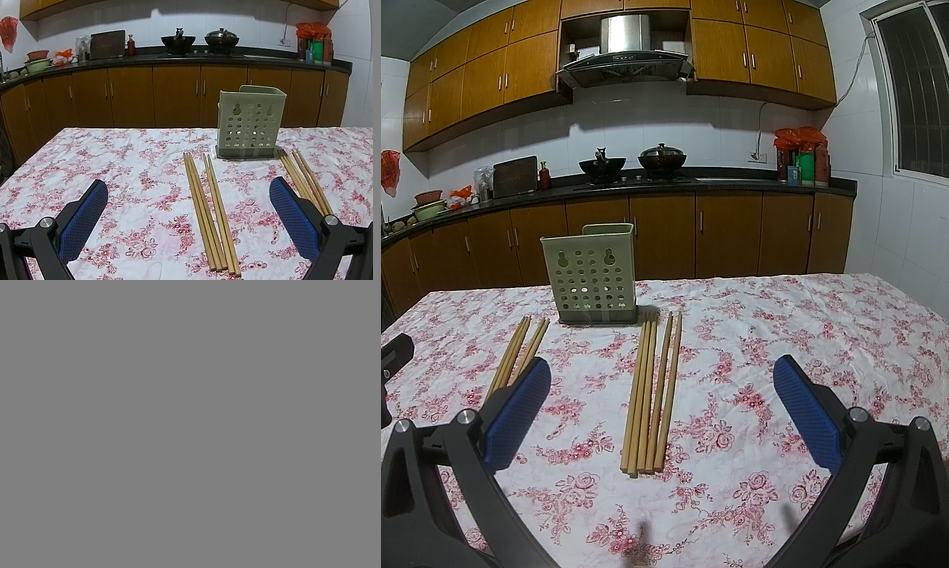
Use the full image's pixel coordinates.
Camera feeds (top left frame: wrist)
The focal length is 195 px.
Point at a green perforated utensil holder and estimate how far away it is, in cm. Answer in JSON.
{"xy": [250, 121], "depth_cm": 36.2}
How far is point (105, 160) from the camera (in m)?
0.384
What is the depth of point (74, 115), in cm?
157.4
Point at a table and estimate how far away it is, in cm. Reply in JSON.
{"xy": [94, 171], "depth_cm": 34.0}
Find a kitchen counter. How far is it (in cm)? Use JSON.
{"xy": [189, 61], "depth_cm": 142.9}
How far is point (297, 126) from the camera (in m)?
1.626
